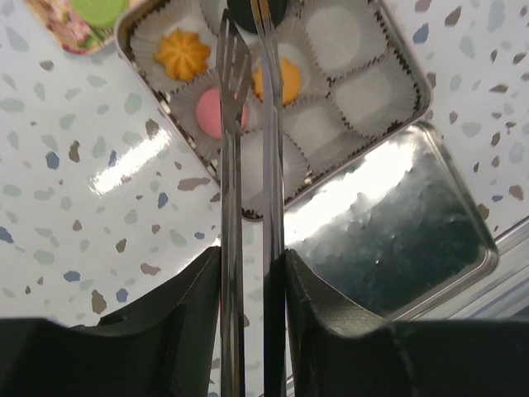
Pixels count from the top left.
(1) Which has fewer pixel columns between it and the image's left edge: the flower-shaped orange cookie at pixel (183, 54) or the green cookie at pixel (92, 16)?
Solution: The green cookie
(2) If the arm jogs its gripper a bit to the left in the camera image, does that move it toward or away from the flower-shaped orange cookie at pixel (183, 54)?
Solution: Toward
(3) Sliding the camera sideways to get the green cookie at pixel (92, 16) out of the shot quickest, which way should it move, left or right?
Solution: Right
